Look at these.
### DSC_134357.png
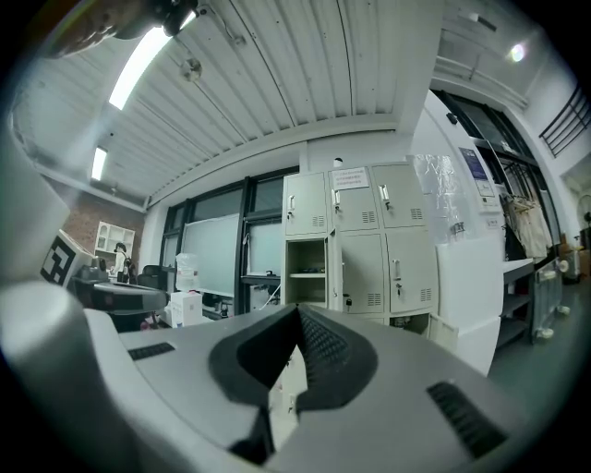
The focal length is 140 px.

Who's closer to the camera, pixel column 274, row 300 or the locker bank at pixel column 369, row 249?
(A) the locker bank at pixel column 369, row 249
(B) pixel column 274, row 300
A
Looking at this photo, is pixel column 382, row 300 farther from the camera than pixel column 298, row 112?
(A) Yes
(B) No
B
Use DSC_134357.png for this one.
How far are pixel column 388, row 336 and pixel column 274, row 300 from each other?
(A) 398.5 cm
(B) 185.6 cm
B
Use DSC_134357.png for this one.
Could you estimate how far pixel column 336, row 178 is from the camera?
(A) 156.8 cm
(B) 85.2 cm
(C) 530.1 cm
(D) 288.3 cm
B
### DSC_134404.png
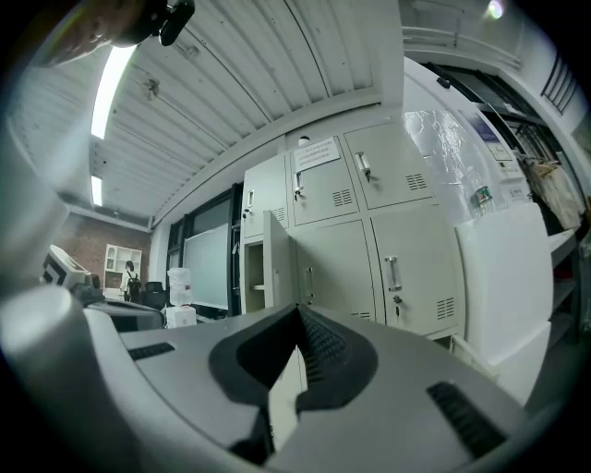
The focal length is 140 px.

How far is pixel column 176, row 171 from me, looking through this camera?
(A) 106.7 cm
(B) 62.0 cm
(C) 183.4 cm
C
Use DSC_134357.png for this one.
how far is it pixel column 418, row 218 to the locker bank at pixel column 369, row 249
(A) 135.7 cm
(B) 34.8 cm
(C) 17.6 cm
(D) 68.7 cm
B
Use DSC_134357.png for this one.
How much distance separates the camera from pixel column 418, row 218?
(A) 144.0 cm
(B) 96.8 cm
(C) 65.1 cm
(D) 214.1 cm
C
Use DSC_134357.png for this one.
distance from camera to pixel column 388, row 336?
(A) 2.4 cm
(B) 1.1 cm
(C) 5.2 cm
C
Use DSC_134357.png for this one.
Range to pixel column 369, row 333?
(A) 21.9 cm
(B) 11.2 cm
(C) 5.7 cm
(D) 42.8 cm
C
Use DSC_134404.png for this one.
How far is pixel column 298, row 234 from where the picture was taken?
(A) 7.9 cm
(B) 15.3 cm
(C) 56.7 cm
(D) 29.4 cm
C
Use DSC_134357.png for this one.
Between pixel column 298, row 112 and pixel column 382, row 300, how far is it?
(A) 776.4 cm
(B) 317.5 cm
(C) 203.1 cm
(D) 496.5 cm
C
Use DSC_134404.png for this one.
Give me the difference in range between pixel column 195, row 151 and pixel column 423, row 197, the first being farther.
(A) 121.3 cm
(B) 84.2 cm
A
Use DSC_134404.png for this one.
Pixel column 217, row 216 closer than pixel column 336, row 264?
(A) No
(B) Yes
A
